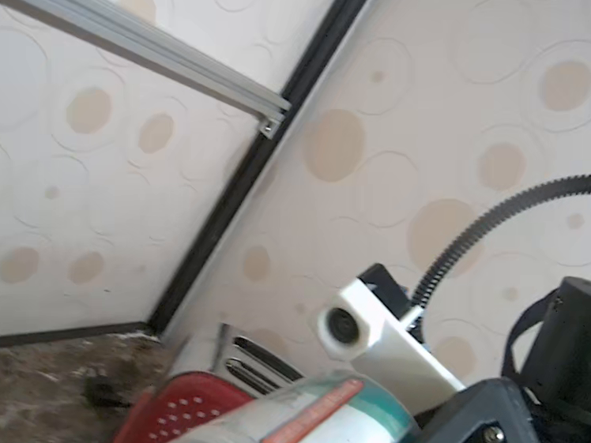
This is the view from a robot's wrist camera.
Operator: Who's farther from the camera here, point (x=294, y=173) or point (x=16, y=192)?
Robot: point (x=294, y=173)
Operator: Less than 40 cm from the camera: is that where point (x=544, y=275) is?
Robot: no
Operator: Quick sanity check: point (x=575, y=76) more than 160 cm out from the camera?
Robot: no
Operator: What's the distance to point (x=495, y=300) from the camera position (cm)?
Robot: 73.2 cm
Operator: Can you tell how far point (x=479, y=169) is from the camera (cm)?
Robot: 75.8 cm
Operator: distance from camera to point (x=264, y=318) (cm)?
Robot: 90.4 cm
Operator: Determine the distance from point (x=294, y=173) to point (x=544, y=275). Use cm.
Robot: 40.1 cm
